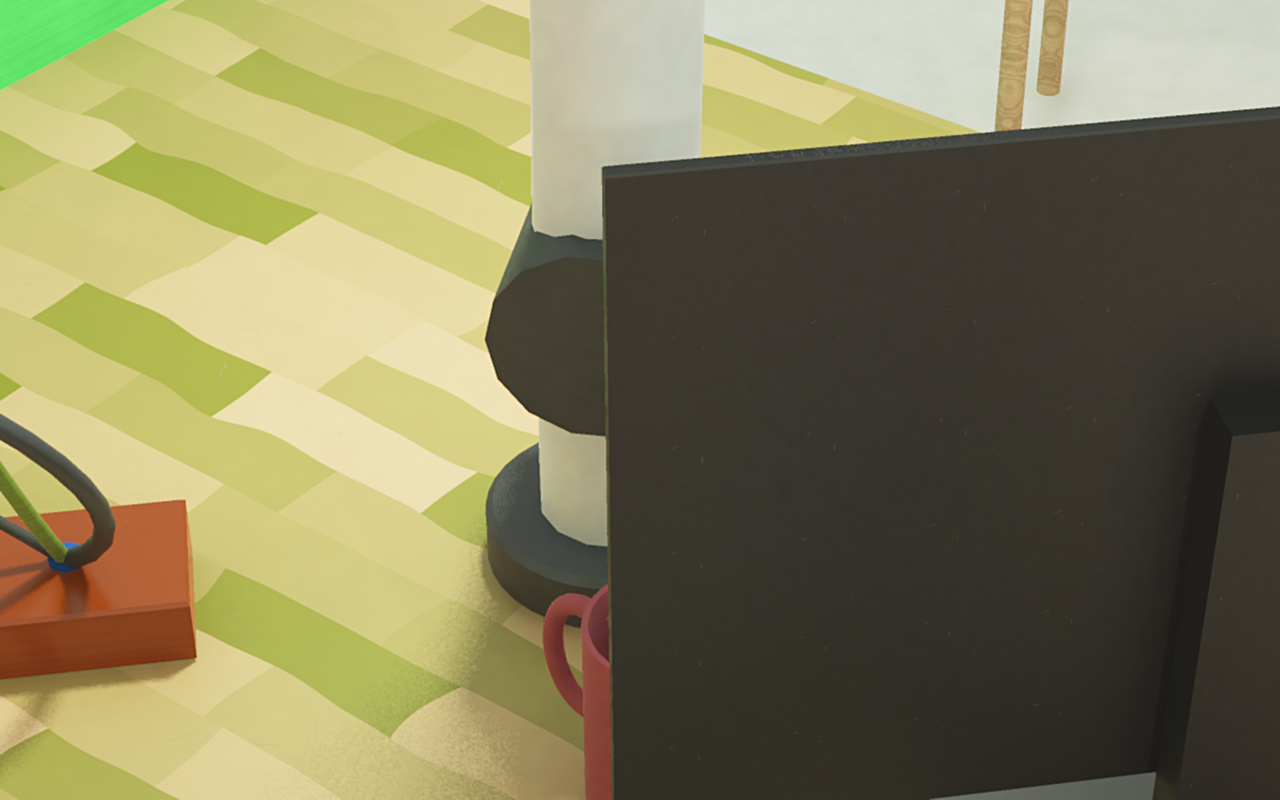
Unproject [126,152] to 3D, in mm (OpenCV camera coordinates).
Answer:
(-331, -160, 1763)

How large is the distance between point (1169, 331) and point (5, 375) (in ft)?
2.522

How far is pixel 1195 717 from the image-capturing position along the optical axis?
113.3cm

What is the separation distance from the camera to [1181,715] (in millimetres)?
1142

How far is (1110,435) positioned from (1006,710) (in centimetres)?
14.5

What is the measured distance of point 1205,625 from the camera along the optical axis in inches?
43.43

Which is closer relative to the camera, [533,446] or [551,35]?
[551,35]

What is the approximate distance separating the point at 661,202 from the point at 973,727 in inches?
12.04

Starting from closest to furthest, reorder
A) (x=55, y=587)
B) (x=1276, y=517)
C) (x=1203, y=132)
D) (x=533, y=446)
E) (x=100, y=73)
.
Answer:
(x=1203, y=132), (x=1276, y=517), (x=55, y=587), (x=533, y=446), (x=100, y=73)

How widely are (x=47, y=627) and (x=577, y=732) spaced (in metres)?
0.265

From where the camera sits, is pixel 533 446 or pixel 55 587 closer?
pixel 55 587

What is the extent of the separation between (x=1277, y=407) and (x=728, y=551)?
0.221 meters

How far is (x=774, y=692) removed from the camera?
3.684 ft

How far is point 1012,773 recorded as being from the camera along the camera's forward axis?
3.850ft

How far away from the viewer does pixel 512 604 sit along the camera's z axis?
55.14 inches

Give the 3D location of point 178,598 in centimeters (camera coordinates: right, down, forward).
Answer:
(-22.8, 9.8, 134.8)

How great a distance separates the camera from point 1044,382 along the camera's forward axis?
1.050 metres

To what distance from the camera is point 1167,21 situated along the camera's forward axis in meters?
3.374

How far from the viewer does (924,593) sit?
3.623 ft

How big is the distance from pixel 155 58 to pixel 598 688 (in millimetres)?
804

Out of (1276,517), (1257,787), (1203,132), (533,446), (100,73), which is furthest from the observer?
(100,73)

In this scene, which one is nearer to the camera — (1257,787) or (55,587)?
(1257,787)

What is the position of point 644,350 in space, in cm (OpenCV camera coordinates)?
(0.2, -1.8, 101.1)
